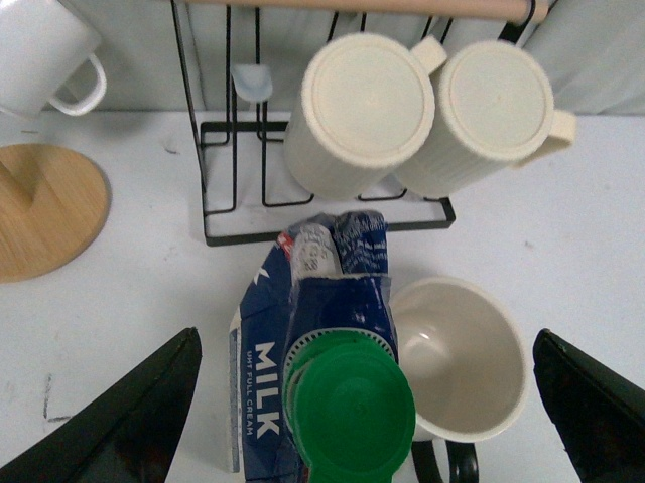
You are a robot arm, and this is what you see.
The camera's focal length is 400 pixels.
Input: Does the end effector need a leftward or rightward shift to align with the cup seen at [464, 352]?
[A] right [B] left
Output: A
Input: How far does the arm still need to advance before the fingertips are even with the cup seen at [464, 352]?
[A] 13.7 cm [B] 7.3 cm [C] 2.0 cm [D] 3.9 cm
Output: A
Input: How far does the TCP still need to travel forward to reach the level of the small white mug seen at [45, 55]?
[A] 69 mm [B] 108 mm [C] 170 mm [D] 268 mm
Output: C
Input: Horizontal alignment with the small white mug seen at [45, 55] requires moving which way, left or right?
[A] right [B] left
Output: B
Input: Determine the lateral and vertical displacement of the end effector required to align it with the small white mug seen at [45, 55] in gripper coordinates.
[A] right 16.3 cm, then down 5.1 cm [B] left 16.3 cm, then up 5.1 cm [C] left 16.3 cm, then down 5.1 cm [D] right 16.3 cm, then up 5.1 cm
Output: B
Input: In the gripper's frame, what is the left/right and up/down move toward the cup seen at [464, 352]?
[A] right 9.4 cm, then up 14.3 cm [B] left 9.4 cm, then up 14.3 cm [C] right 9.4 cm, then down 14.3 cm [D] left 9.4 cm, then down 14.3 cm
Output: C
